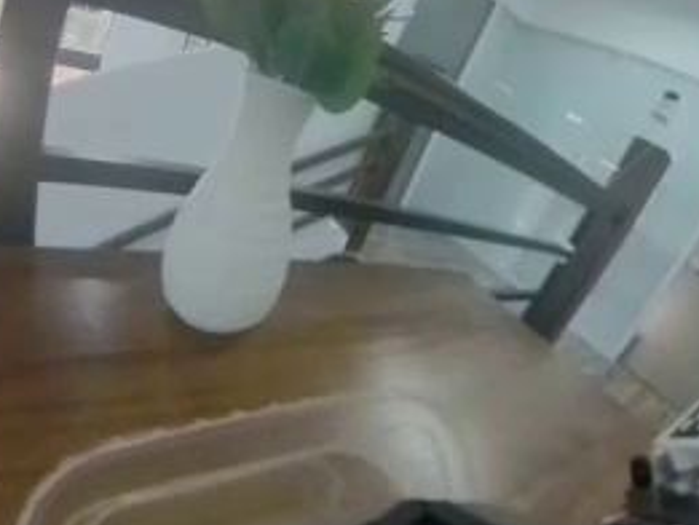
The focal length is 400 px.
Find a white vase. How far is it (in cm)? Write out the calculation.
Pixel: (231, 242)
Edge pixels: (195, 185), (291, 228)
Span in pixels = √((291 - 195)² + (228 - 185)²) = 105 px
True span ≈ 7.8 cm
Depth = focal length × true span / span in pixels = 400 × 7.8 / 105 = 29.7 cm
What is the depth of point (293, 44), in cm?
21.9
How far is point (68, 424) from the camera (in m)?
0.193
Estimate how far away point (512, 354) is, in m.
0.548
